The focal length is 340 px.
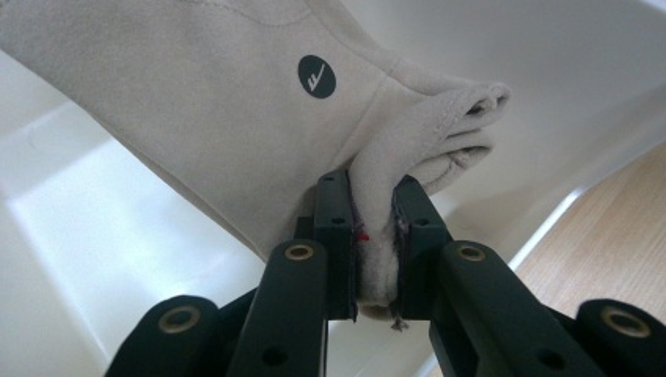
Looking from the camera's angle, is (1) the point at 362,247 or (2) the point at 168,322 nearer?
(2) the point at 168,322

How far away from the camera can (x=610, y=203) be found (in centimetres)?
22.0

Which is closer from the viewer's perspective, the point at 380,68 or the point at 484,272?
the point at 484,272

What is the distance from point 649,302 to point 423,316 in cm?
19.8

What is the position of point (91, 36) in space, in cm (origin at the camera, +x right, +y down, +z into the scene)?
(-6.9, -4.4, 9.7)

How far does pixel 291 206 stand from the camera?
134mm

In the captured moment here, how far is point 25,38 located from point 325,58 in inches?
3.88

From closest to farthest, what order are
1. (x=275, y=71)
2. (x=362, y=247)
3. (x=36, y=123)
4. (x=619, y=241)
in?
1. (x=362, y=247)
2. (x=275, y=71)
3. (x=619, y=241)
4. (x=36, y=123)

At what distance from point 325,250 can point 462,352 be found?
0.04 meters

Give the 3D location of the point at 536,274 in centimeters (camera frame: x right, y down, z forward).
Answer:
(11.9, 5.0, 19.9)

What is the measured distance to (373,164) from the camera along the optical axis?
0.335ft

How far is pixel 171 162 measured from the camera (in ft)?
0.37

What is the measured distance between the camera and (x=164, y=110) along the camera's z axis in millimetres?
111

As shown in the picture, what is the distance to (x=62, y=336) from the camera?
166 mm

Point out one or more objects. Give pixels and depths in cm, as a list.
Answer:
- round dark logo (316,76): 14.5 cm

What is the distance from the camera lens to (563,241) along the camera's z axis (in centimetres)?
20.8

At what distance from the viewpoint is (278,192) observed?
0.13m

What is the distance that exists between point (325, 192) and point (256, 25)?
7.8cm
